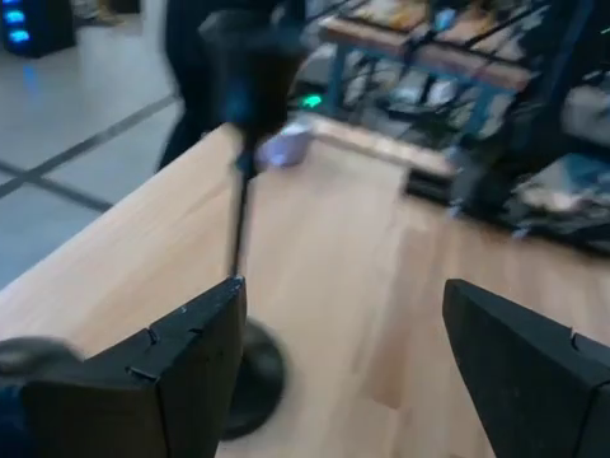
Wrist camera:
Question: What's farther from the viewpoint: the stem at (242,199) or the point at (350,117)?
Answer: the point at (350,117)

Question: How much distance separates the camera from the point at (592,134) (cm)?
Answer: roughly 200.3 centimetres

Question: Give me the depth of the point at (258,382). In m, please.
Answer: roughly 0.203 metres

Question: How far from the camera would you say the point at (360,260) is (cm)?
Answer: roughly 30.8 centimetres

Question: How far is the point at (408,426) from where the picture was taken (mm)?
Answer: roughly 369 millimetres

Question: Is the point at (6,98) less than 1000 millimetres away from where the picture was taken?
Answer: nope

